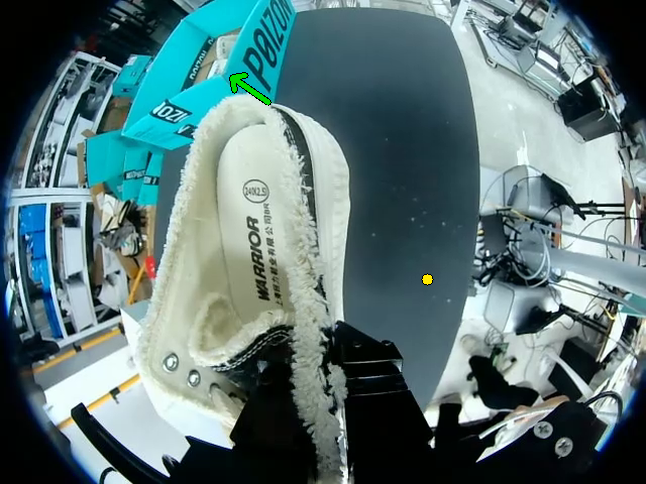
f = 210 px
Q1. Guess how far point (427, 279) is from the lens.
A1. 30.5 cm

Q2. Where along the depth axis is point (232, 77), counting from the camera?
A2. 19.0 cm

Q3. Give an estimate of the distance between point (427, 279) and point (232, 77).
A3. 40.6 cm

